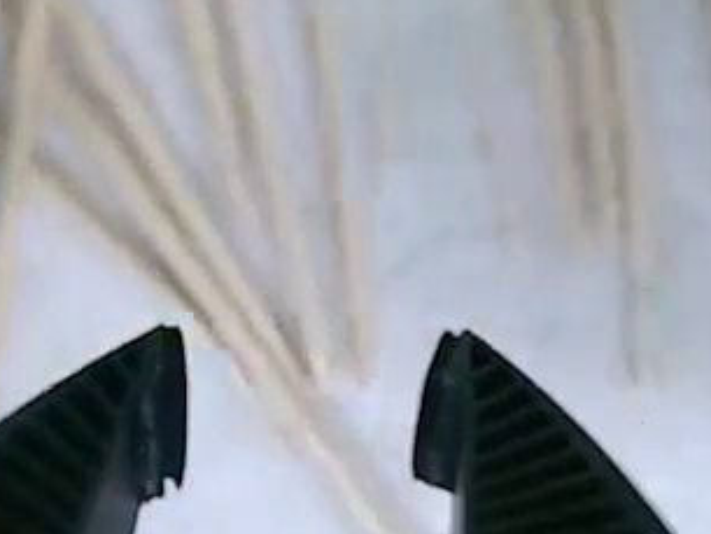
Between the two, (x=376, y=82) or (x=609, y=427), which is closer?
(x=376, y=82)

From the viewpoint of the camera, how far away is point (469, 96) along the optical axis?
0.645 feet

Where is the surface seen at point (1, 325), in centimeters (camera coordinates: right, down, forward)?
(-6.8, 1.1, 19.7)

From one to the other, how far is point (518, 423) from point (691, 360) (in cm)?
11.6

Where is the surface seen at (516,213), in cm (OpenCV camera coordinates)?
(3.1, -1.0, 20.5)

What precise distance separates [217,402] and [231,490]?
0.066 feet

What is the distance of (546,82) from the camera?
0.198 m

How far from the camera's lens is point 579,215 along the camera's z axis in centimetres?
20.7

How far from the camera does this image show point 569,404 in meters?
0.221

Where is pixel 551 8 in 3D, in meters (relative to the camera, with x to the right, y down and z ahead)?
(0.035, -0.047, 0.194)

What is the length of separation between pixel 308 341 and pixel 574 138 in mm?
64

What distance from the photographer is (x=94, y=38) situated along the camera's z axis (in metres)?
0.183

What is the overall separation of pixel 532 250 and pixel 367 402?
4.4 centimetres

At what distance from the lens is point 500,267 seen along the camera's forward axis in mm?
208

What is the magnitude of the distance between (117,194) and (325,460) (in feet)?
0.227

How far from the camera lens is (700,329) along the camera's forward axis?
21.9 centimetres

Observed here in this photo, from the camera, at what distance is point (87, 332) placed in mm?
201

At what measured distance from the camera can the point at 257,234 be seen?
20.0 cm

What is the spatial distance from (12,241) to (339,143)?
2.52 inches
